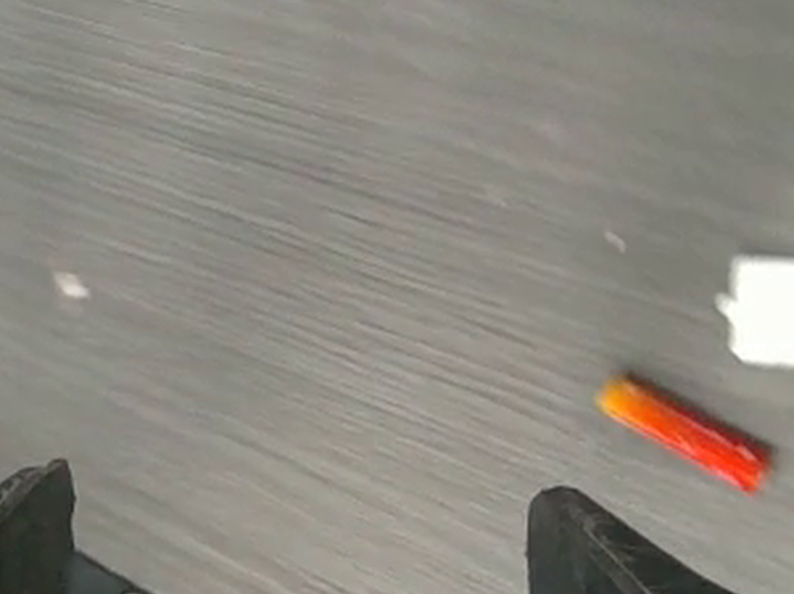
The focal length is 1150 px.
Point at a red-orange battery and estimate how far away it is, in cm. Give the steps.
Location: (642, 407)
Edge pixels: (604, 389), (762, 472)
Apparent size = sqrt((762 - 604)^2 + (472 - 389)^2) = 178 px
Real size: about 4.2 cm
Depth = focal length * real size / apparent size = 1150 * 4.2 / 178 = 27.1 cm
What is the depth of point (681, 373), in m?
0.28
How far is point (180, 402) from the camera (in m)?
0.38
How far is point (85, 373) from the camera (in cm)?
40.5
